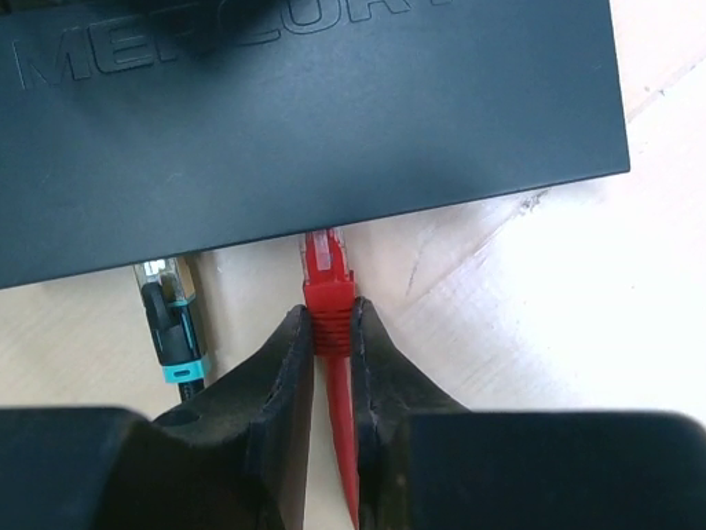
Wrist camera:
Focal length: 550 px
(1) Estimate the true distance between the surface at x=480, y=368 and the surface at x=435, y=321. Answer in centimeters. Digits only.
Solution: 1.9
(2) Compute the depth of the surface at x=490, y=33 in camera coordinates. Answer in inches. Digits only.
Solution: 4.8
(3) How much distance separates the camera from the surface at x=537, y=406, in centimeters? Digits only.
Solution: 15.8
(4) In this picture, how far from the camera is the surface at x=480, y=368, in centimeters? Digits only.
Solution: 15.7
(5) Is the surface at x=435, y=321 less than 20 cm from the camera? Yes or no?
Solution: Yes.
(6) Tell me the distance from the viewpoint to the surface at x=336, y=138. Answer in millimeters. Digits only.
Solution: 125
